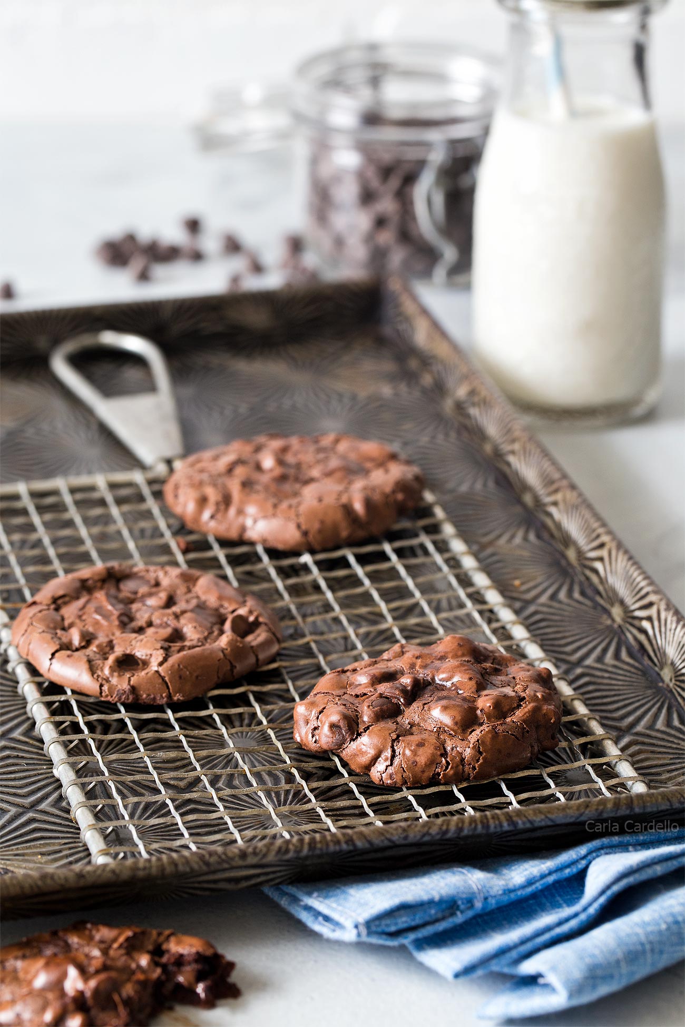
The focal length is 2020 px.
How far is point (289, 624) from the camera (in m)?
0.693
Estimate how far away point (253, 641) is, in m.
0.671
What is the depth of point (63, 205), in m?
1.082
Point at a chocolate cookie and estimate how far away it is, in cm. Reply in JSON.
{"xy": [433, 713], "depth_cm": 62.9}
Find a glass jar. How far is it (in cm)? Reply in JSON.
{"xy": [394, 154], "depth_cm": 92.0}
